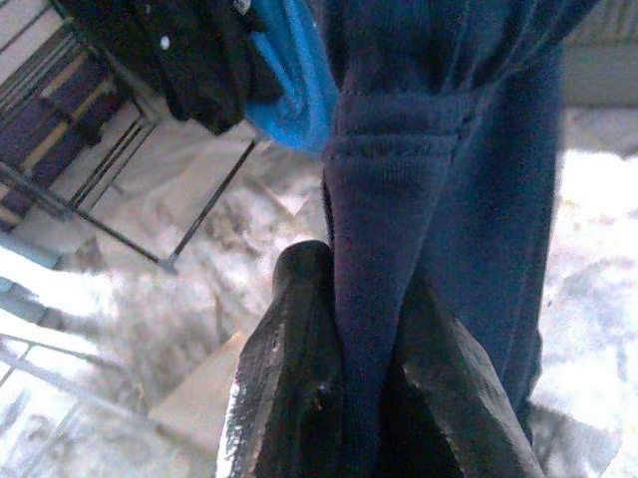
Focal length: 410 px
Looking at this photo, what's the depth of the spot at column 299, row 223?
1099 mm
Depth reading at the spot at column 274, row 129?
1009 mm
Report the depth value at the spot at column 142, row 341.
1109 mm
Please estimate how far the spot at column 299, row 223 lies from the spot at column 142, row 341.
541 mm
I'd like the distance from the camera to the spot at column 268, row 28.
838 mm
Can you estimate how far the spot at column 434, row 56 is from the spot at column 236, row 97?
781 mm
